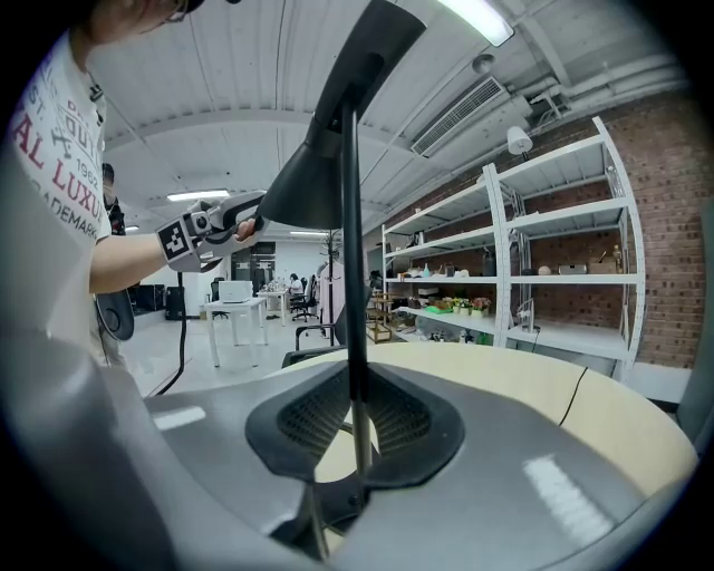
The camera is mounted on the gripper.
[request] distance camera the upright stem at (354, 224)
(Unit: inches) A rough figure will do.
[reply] ~4 in
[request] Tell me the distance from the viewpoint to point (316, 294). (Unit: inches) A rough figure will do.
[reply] ~164 in
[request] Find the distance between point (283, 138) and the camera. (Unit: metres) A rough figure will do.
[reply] ~1.68 m
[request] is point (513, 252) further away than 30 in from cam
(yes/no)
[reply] yes
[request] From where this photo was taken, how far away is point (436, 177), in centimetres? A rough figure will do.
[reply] ~222 cm
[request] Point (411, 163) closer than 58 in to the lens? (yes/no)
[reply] no
